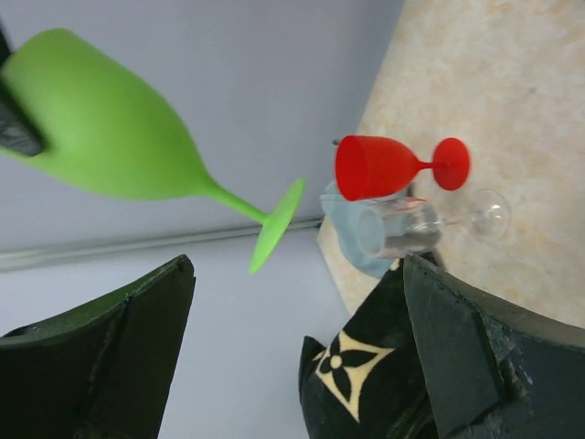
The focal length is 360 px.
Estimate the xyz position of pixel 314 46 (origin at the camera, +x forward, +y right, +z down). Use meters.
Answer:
(0.633, 0.032, -0.310)

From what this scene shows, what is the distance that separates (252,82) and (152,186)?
48.9 cm

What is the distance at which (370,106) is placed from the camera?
2.236ft

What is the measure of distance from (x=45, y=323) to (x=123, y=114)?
14.2 cm

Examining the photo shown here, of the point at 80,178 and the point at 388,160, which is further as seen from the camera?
the point at 388,160

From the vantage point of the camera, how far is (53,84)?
0.18m

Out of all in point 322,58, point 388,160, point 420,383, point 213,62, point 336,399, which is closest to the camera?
point 388,160

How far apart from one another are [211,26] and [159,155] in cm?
43.9

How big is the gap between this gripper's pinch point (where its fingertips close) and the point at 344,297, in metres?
0.76

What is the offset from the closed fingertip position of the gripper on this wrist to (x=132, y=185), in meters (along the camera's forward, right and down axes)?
(0.064, -0.100, -0.040)

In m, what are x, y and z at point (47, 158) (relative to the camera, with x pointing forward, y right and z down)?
(0.193, -0.136, -0.033)

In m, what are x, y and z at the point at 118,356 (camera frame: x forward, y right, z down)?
(0.088, -0.044, 0.034)

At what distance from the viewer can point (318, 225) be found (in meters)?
1.03

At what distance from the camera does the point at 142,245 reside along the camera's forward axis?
872 mm

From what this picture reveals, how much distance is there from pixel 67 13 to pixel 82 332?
57.5 cm

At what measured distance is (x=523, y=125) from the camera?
402 millimetres

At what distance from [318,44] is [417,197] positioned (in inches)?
12.64

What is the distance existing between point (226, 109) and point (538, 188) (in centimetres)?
52.2

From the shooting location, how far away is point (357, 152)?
1.499 feet

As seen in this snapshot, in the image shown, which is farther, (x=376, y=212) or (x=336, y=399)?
(x=336, y=399)

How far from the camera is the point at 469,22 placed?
1.494ft

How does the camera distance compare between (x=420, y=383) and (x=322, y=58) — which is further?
(x=322, y=58)

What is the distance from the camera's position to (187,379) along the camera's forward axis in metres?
0.71

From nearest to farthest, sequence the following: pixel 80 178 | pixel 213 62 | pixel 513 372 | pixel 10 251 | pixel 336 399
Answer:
pixel 513 372 → pixel 80 178 → pixel 336 399 → pixel 213 62 → pixel 10 251

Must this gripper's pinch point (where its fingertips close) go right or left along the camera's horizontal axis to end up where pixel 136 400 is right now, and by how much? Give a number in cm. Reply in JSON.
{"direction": "left", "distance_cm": 4.5}

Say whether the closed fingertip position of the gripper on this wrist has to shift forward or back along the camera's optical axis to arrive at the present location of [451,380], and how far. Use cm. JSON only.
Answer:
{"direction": "back", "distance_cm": 4.6}

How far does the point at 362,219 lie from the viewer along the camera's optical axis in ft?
1.35
